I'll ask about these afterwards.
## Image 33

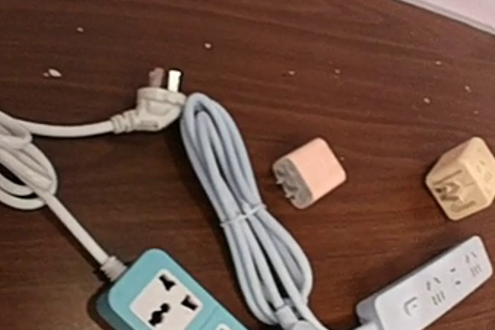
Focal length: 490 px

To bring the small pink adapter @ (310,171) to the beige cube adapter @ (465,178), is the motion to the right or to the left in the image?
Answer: Right.
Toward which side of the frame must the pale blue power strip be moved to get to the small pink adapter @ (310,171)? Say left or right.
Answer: Left.
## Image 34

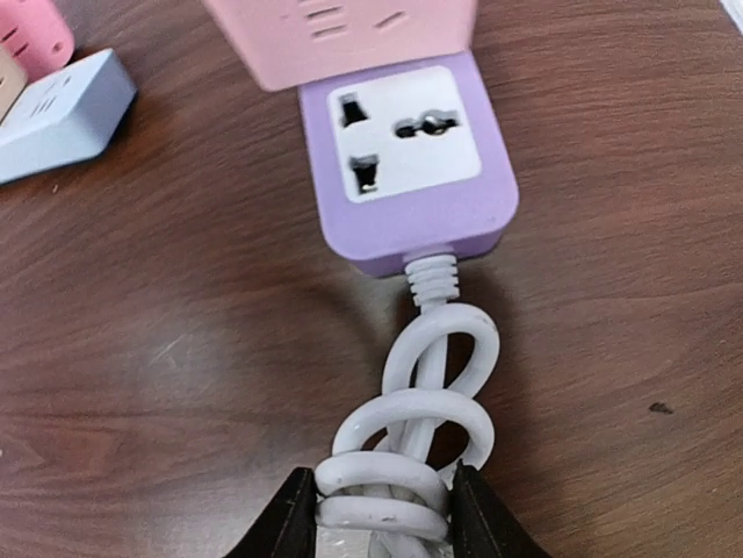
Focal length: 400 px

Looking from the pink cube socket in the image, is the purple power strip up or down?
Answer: Down.
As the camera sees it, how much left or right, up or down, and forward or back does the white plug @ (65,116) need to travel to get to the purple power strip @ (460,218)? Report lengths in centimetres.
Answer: Right 13.9 centimeters, down 4.8 centimeters, back 2.0 centimeters.
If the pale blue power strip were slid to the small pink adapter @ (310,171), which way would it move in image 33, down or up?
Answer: Up.
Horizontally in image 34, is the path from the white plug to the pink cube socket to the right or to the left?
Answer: Right.
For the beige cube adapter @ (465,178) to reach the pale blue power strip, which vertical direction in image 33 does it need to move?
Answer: Down.
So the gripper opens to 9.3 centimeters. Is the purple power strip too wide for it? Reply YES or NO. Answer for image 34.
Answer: NO.
